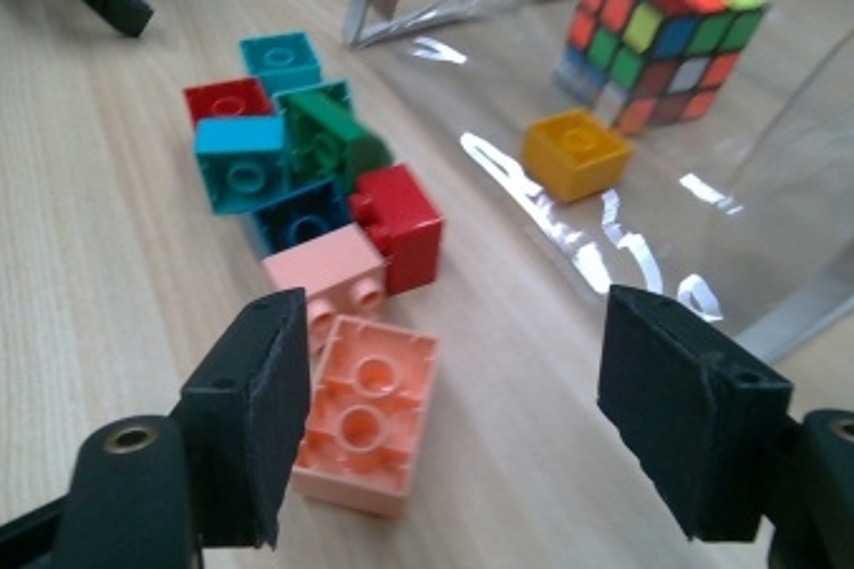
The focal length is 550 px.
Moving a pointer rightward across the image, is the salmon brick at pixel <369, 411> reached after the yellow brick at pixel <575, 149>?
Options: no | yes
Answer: no
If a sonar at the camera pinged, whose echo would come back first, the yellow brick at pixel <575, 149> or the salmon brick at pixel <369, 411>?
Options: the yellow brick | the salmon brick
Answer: the salmon brick
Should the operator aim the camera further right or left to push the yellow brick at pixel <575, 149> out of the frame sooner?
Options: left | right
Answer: left
